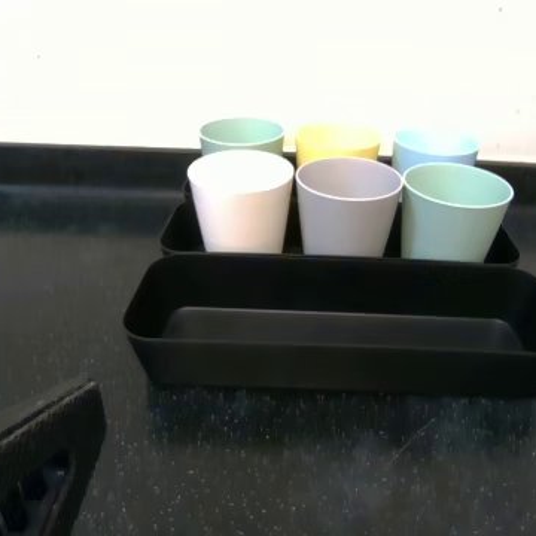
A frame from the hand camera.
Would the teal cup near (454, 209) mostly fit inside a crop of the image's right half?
yes
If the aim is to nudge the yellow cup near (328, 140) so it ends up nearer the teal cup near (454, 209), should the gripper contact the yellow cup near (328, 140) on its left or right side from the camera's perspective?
left
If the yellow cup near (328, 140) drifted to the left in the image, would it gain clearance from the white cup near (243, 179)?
no
